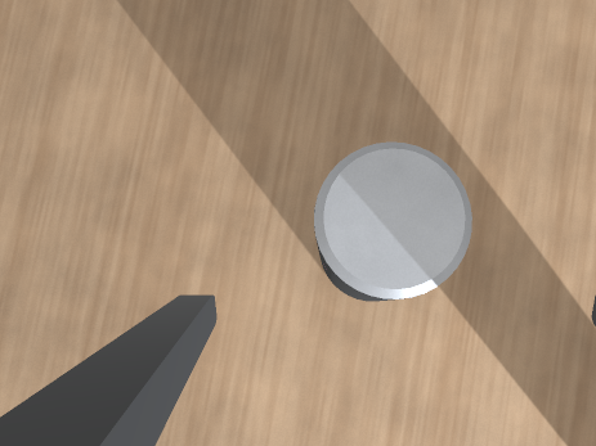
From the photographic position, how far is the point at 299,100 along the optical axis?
350 mm

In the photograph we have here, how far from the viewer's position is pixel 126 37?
36.3 cm

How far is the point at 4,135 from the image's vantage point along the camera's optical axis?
358 millimetres

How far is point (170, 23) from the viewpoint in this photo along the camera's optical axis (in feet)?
1.191

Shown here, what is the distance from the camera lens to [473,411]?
31.2cm

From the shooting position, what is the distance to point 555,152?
0.334 metres

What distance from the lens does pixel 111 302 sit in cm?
33.7

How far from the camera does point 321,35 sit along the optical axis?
35.6 cm

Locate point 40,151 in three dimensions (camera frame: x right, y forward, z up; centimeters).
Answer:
(-15.8, 35.5, 4.4)

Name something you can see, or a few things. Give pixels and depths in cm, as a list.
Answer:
- can (391, 223): 21.1 cm
